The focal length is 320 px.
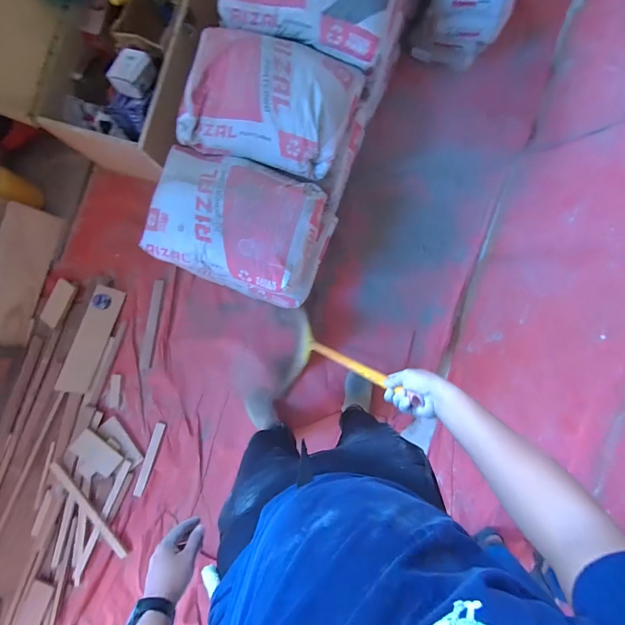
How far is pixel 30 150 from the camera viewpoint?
1.330 m

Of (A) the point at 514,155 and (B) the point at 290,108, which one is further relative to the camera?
(A) the point at 514,155

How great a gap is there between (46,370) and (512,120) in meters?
2.303

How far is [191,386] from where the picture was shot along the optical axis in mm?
1446

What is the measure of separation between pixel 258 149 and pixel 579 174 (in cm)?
128.3

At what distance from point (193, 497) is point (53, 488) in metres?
0.614

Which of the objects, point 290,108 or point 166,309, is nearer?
point 290,108

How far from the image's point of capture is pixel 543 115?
53.60 inches

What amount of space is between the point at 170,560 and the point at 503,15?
1774mm

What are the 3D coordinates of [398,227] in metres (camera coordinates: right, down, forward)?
(0.371, -0.366, 1.394)

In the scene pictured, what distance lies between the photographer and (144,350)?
1.455 metres

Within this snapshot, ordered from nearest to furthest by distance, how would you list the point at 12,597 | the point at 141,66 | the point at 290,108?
the point at 290,108, the point at 141,66, the point at 12,597

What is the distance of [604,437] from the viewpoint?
1.308m

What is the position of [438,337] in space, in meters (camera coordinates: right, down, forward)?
(0.525, 0.103, 1.343)

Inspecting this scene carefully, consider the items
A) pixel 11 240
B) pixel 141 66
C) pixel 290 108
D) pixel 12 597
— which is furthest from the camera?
pixel 12 597

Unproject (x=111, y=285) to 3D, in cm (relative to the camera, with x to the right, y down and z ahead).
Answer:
(-90.2, -12.1, 144.5)

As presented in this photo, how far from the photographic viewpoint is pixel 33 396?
1447 millimetres

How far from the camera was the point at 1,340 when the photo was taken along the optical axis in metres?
1.393

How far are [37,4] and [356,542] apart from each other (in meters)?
1.803

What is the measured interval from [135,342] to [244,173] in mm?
920

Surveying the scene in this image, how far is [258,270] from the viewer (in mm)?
1032

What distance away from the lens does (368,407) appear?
1353 mm

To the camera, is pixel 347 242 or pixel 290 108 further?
pixel 347 242
